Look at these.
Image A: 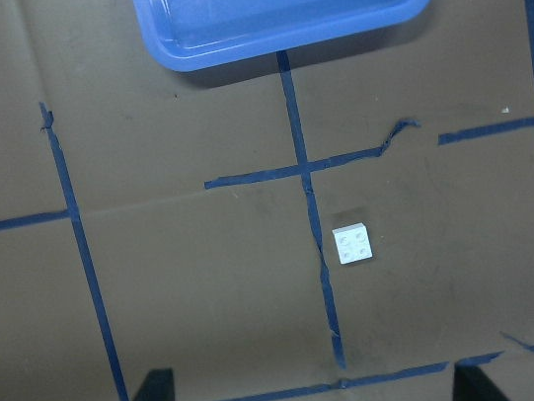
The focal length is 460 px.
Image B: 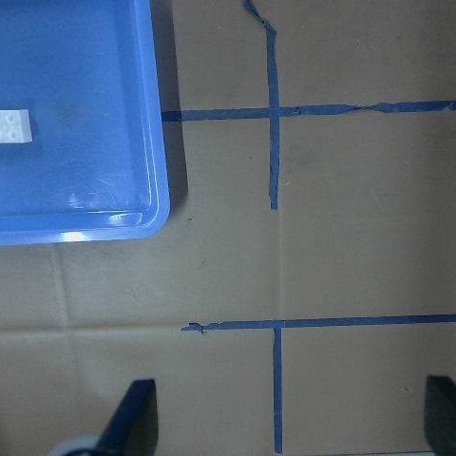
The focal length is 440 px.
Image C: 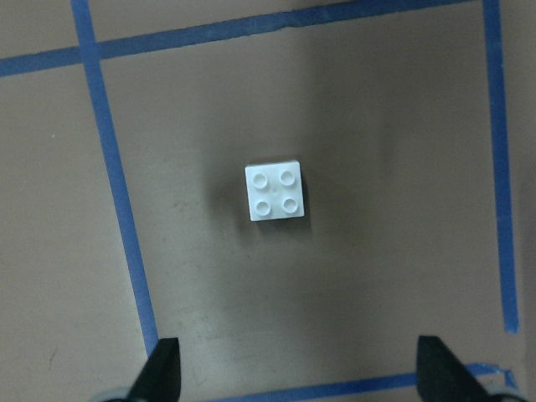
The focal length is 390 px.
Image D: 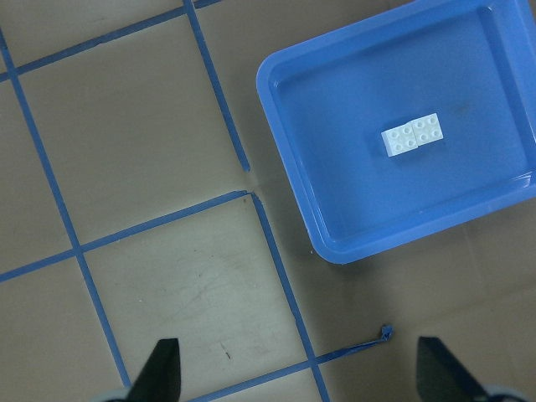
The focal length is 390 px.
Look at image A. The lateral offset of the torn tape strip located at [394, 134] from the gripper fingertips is 10 centimeters to the right.
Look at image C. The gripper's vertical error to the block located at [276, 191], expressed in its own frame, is 6 centimeters up.
